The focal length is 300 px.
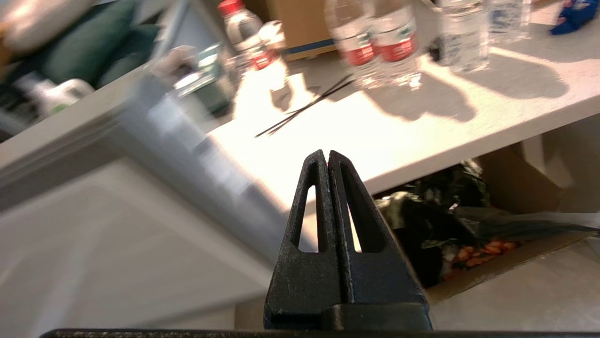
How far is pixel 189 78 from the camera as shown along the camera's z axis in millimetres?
670

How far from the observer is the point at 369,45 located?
1.618 feet

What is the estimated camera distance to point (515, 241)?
963 mm

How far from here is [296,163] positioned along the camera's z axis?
1.738ft

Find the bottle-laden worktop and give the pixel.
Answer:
(375, 132)
